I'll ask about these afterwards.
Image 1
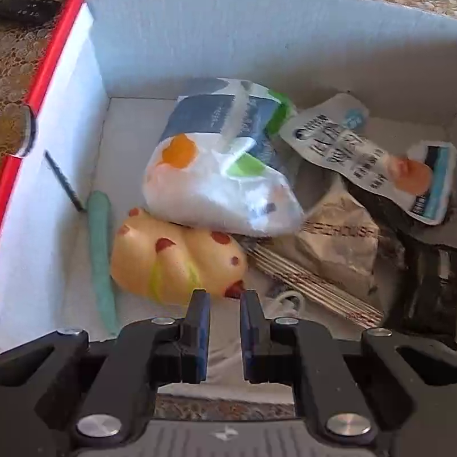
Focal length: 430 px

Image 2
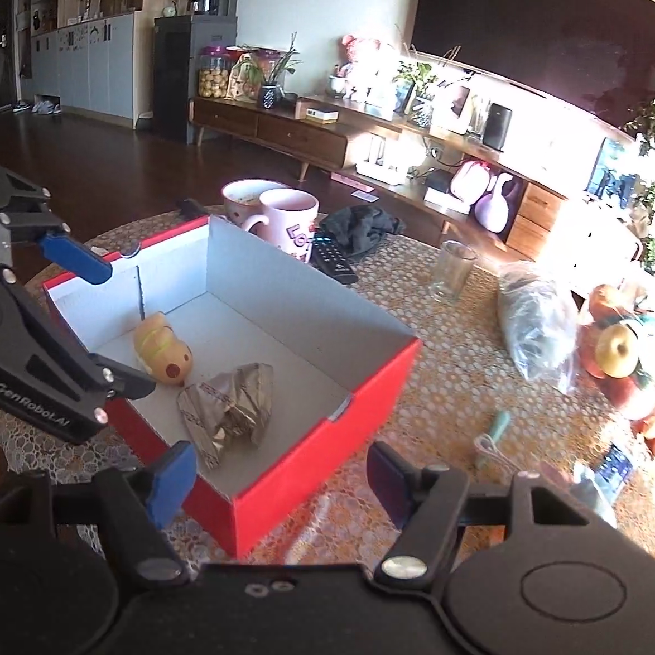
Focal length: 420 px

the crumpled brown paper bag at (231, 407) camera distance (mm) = 340
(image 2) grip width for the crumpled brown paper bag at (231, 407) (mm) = 81
